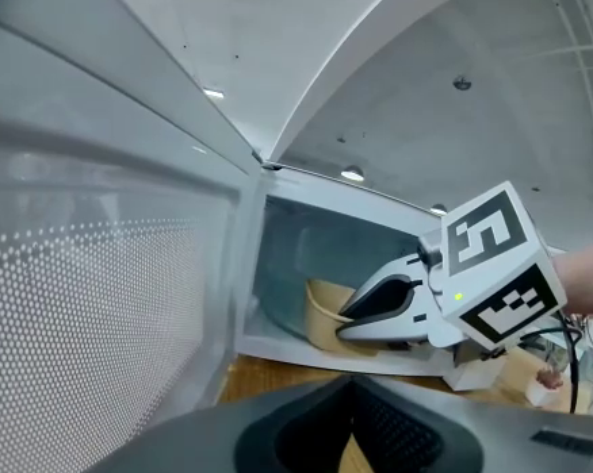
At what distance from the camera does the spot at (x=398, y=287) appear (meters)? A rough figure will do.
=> about 0.18 meters
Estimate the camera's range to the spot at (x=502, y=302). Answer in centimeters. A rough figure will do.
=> about 7 centimeters
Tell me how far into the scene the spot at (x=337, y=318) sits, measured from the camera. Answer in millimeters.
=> about 197 millimeters
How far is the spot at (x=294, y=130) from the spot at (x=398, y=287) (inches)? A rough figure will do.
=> about 120 inches
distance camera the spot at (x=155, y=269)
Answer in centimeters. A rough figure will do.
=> about 11 centimeters
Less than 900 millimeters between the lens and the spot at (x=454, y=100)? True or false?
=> false
